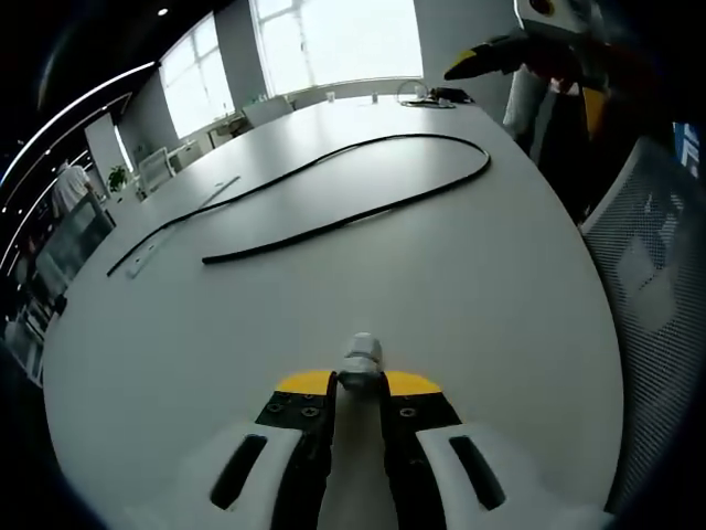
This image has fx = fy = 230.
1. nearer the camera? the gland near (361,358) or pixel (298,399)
Pixel (298,399).
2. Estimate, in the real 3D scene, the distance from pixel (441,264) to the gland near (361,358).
~10.5 cm.
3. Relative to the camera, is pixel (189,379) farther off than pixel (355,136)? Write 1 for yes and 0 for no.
0
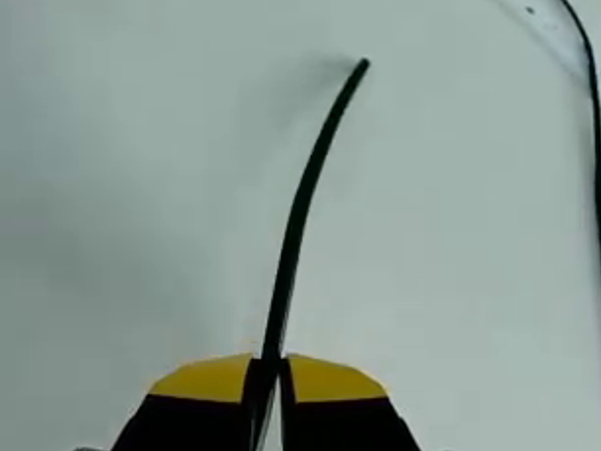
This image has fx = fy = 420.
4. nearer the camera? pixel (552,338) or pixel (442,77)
Pixel (552,338).
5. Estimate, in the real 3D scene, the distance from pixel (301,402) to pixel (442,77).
~19.7 cm.
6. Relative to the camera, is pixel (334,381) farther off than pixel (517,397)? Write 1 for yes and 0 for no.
0
